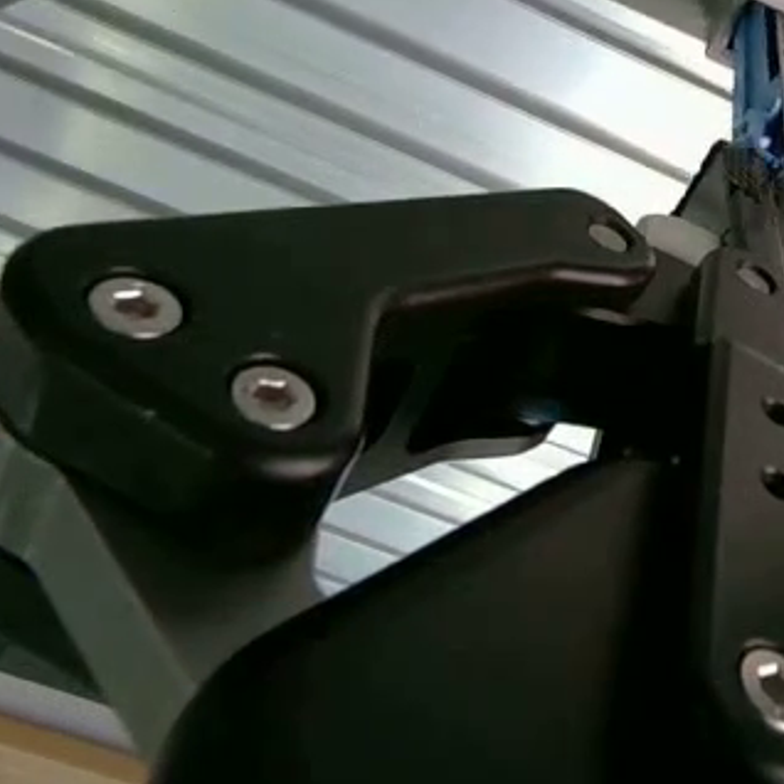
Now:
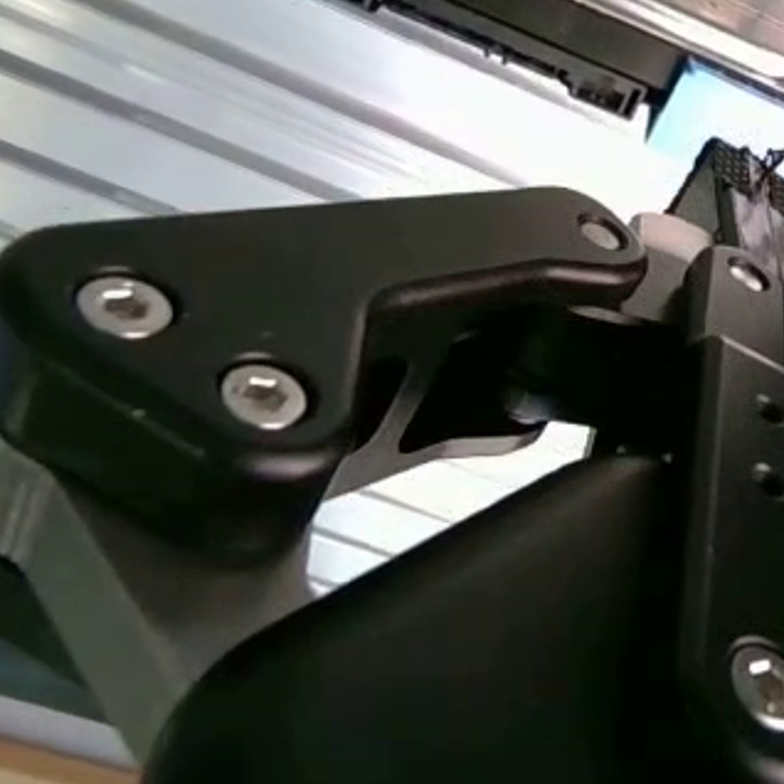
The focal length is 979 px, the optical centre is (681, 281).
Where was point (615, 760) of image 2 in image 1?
on the gripper
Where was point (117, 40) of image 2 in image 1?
[399, 170]
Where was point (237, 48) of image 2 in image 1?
[506, 178]
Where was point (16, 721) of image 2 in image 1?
hidden
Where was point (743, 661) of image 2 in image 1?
on the gripper
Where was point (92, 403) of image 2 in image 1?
on the gripper
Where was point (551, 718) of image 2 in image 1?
on the gripper
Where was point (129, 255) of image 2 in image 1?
on the gripper
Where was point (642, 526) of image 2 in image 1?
on the gripper
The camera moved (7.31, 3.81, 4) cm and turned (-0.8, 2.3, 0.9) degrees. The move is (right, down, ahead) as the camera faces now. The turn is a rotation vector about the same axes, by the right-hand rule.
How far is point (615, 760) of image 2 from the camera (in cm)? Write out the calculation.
Match in image 1: it moves with the camera, so can't triangulate
Estimated depth ≈ 6.2 cm
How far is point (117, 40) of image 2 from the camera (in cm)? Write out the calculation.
Match in image 1: (399, 170)
Lens distortion: too large to triangulate
Estimated depth ≈ 34.8 cm
